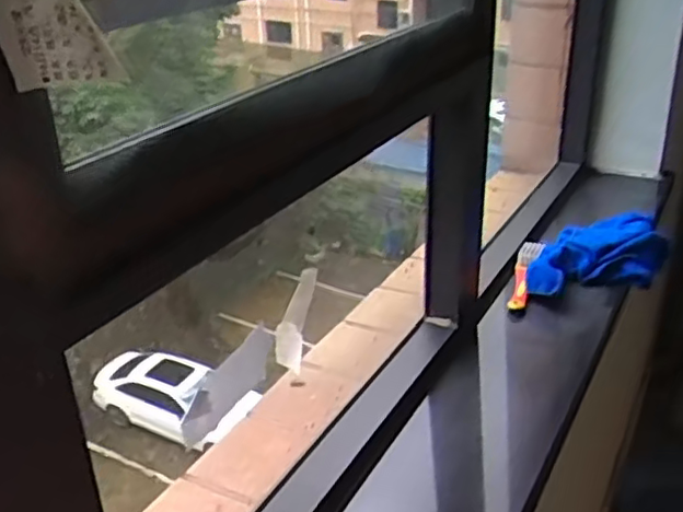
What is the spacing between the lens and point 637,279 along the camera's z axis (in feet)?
3.218

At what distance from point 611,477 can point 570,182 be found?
4.679 feet

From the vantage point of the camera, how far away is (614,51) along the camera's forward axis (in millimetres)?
1627

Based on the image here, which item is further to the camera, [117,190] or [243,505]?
[243,505]

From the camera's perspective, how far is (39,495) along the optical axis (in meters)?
0.349

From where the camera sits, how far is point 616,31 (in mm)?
1574

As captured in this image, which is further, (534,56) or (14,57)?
(534,56)

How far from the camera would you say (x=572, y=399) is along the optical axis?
0.858 metres

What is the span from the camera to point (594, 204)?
1.339 metres

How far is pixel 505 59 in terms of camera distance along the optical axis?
1223 millimetres

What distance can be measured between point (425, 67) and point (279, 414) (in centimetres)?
41.8

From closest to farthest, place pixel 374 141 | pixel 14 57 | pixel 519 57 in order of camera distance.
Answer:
pixel 14 57 → pixel 374 141 → pixel 519 57

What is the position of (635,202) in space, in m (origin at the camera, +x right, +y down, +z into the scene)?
(0.548, -0.099, 1.358)

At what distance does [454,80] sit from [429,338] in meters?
0.325

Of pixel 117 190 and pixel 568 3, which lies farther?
pixel 568 3

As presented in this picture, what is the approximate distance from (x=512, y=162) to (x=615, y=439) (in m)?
1.353

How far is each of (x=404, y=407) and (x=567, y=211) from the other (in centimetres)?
68.1

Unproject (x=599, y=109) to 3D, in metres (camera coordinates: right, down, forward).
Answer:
(0.618, -0.350, 1.742)

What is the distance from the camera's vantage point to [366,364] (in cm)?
87.6

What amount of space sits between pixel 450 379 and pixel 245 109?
1.577 ft

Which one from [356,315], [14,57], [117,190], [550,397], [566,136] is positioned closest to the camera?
[14,57]

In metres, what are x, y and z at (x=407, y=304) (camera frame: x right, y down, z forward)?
(0.091, 0.067, 1.004)

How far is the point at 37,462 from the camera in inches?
13.56
